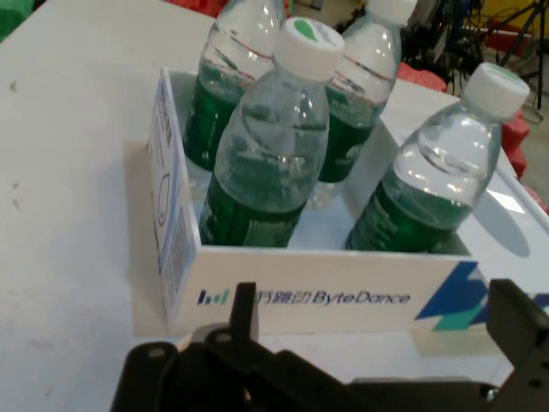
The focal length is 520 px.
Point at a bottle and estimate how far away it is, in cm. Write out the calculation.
Pixel: (271, 152)
Opposite edges: (229, 123), (324, 151)
Size in the image = sqrt((324 - 229)^2 + (151 - 123)^2) = 99 px
Physical size: about 5.3 cm
Distance from the camera = focal length * physical size / size in the image = 520 * 5.3 / 99 = 27.8 cm
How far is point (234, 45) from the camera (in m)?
0.344
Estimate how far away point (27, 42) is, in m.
0.527
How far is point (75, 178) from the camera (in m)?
0.404
